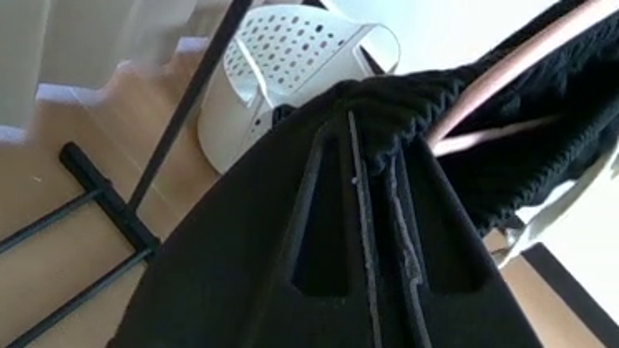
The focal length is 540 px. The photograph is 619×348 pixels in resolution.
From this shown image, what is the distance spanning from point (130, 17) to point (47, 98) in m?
0.31

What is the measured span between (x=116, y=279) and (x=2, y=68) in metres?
0.44

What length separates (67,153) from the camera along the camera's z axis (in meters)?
1.16

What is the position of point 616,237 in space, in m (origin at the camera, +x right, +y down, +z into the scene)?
(0.830, 0.173, 1.442)

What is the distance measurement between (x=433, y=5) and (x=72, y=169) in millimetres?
999

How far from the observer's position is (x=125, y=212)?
3.729ft

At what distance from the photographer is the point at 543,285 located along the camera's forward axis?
1602 mm

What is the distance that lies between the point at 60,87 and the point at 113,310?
539 mm

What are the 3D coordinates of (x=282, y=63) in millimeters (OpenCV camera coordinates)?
(-69, -285, 1388)

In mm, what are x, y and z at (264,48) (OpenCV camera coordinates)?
(-112, -313, 1343)

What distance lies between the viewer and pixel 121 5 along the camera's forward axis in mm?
1022

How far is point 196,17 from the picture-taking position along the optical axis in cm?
125.9

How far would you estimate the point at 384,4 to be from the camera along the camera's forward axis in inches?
60.39

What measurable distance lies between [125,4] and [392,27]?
800 millimetres

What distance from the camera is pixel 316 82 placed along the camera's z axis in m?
1.43

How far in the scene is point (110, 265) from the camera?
1093 millimetres

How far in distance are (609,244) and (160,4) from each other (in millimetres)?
1299

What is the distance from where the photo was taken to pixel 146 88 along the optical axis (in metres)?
1.38
